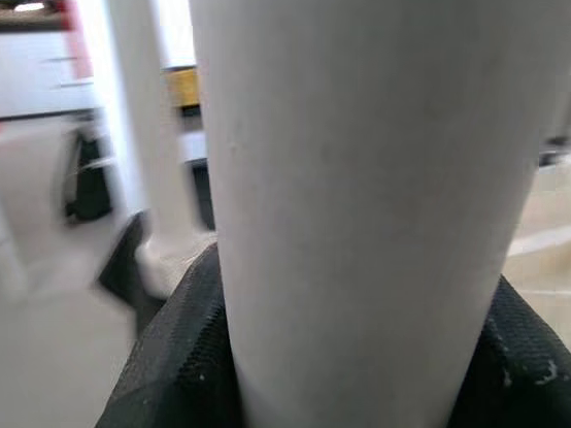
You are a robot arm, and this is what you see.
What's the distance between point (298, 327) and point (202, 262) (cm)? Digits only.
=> 2.8
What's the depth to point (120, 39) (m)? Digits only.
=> 0.285
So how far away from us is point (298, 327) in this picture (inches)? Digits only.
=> 2.1
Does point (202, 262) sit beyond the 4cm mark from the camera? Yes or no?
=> yes
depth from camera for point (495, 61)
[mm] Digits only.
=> 41
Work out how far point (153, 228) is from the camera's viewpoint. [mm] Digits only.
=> 343
